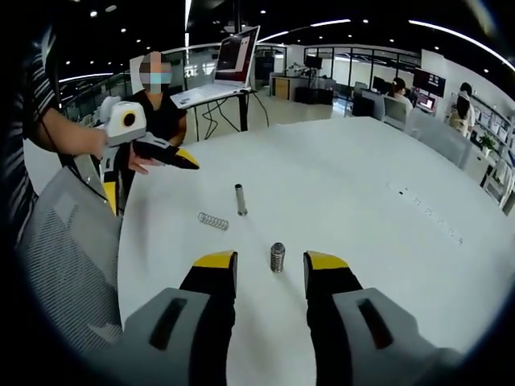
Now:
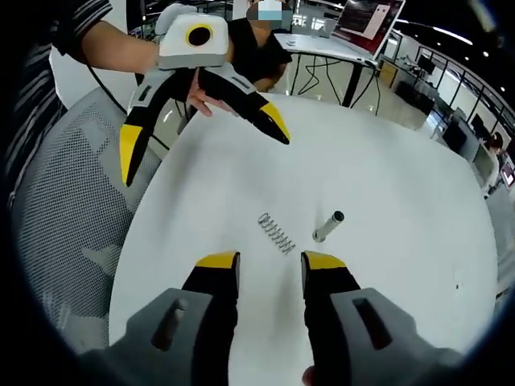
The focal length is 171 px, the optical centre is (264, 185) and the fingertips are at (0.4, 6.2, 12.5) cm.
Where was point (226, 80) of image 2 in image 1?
[151, 143]
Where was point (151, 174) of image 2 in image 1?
[118, 231]
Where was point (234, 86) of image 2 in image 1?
[156, 146]
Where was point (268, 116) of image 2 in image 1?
[182, 156]
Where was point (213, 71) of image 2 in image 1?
[142, 140]
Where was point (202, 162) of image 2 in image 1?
[154, 210]
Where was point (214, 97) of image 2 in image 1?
[146, 158]
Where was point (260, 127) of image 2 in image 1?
[179, 166]
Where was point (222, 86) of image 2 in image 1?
[150, 149]
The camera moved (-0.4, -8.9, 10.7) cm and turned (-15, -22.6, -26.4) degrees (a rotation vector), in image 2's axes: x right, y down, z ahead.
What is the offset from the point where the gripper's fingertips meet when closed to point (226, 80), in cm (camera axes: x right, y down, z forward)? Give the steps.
In image 1: (151, 143)
Lens distortion: too large to triangulate
Estimated depth ≈ 15.0 cm
Right of the camera ≈ -3.9 cm
Down from the camera ≈ -11.0 cm
Offset = (right, down, depth) − fingertips = (-3.9, -11.0, 15.0) − (0.4, 6.2, 12.5) = (-4.3, -17.2, 2.5) cm
Would the fingertips close on that exact spot? no
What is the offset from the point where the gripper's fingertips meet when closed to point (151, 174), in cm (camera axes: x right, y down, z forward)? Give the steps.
In image 1: (118, 231)
Lens distortion: too large to triangulate
Estimated depth ≈ 23.6 cm
Right of the camera ≈ -18.5 cm
Down from the camera ≈ -1.8 cm
Offset = (right, down, depth) − fingertips = (-18.5, -1.8, 23.6) − (0.4, 6.2, 12.5) = (-18.9, -8.0, 11.1) cm
Would the fingertips close on that exact spot? no
